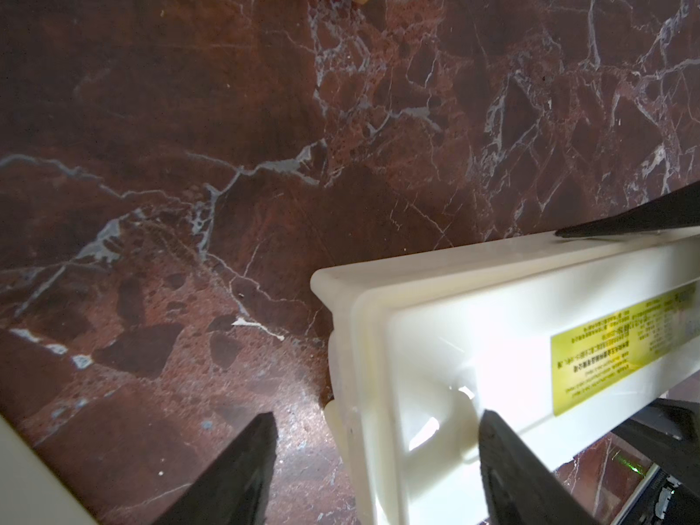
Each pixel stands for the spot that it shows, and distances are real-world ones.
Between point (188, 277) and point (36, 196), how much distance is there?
58 millimetres

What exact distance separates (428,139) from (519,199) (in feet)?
0.305

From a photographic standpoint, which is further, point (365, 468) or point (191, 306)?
point (191, 306)

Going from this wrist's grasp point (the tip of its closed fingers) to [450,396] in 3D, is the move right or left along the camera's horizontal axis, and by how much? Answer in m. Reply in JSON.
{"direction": "right", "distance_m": 0.022}

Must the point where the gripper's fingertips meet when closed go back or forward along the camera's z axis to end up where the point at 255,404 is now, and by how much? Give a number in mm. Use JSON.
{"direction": "forward", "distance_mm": 68}

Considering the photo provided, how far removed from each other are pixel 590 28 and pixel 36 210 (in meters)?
0.372

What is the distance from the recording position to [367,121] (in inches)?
6.57

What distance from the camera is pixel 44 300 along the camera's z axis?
128mm

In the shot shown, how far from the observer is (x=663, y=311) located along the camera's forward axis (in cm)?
12.9

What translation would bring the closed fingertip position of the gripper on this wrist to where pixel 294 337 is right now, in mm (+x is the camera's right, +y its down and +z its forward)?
(-39, -11, 71)

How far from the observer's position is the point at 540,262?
107 millimetres

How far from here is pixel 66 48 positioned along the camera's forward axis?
0.398 ft

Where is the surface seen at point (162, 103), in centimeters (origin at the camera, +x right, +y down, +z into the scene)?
(-7.9, -6.4, 13.4)

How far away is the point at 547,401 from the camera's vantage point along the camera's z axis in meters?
0.106

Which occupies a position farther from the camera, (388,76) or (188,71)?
(388,76)

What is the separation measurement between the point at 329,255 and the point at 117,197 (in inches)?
3.74

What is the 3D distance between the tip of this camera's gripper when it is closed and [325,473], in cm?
11.6

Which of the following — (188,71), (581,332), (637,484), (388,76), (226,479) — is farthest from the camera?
(637,484)

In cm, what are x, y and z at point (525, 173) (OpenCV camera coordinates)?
(13.6, -6.5, 21.7)

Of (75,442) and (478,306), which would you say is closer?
(478,306)

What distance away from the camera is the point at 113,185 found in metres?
0.131

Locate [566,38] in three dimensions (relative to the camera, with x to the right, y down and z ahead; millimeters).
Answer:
(172, -166, 216)

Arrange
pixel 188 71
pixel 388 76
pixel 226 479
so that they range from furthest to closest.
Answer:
1. pixel 388 76
2. pixel 188 71
3. pixel 226 479

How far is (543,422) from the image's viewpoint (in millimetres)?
106

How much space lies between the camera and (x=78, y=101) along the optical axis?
0.408 ft

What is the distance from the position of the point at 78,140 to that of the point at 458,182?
194mm

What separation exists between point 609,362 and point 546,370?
4.3 cm
